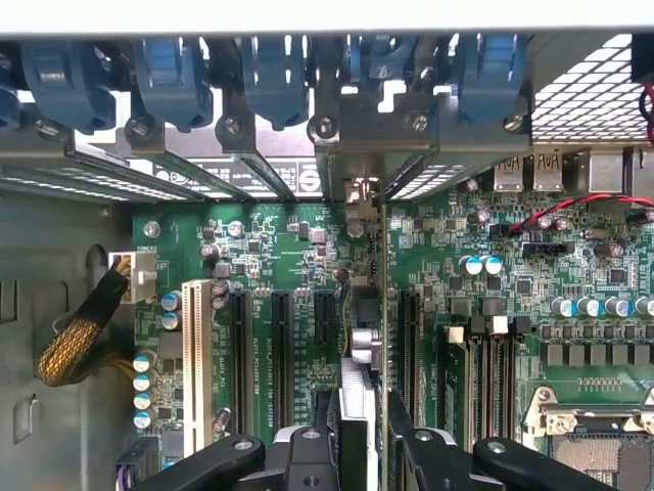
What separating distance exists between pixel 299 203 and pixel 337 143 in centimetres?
11.1

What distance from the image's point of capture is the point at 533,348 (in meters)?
0.198

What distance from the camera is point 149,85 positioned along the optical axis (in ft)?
0.241

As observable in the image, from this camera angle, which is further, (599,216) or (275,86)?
(599,216)

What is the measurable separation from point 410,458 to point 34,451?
5.41 inches

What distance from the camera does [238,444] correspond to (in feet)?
0.323

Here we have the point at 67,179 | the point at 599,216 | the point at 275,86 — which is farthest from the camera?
the point at 599,216

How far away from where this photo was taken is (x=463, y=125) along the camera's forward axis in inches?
3.39

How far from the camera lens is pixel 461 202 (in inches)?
7.77

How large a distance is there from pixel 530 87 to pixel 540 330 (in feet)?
0.481

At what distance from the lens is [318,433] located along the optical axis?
109 millimetres

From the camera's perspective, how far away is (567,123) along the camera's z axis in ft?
0.452

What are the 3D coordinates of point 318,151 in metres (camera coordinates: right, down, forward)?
(-0.002, -0.022, 0.090)

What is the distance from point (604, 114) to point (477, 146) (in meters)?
0.071

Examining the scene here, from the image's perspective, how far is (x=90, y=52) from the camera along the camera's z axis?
76 mm

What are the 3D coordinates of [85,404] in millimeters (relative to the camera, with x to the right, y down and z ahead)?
(-105, 67, 173)

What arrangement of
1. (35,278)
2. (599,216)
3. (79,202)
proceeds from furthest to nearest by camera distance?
(599,216)
(79,202)
(35,278)

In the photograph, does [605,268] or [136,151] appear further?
[605,268]

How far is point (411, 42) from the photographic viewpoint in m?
0.075

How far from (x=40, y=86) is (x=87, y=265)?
0.396 feet

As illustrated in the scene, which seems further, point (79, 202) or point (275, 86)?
point (79, 202)

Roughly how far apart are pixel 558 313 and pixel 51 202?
226mm

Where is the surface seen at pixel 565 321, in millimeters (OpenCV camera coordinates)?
(119, 35, 198)
